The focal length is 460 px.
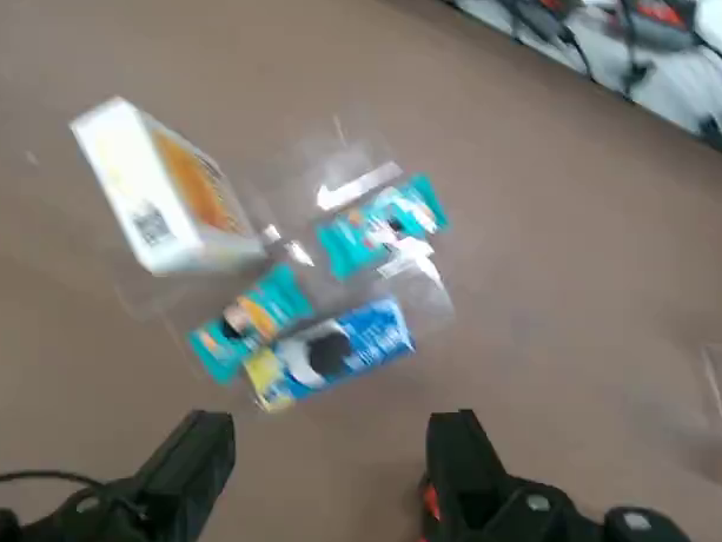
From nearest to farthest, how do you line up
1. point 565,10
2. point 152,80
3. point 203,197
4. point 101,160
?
point 101,160
point 203,197
point 565,10
point 152,80

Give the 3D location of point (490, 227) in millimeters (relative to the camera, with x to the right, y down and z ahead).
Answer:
(161, -54, 568)

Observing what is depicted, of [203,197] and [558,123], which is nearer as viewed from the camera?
[203,197]

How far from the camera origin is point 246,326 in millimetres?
446

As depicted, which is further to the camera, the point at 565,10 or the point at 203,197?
the point at 565,10

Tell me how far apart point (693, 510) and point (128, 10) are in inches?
37.55

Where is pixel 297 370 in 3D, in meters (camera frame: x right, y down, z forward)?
(-0.068, 0.107, 0.489)

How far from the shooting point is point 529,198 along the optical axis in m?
0.566

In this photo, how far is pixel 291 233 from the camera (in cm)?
57.3

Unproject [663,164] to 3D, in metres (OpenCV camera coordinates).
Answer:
(0.377, -0.133, 0.562)

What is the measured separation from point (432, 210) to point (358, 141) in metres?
0.177

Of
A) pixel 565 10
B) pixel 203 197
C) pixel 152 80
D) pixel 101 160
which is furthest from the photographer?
pixel 152 80

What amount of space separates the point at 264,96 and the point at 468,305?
1.203ft

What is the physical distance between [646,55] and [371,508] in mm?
660

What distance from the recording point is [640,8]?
1.747 ft

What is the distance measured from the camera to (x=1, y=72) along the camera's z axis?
1.907ft

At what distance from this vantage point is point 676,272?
563mm

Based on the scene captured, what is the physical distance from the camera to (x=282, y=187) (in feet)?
1.881

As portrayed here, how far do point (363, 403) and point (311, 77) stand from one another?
41.6 cm

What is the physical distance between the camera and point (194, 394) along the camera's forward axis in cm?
58.0

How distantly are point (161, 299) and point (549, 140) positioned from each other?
1.729 ft

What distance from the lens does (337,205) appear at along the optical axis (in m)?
0.572
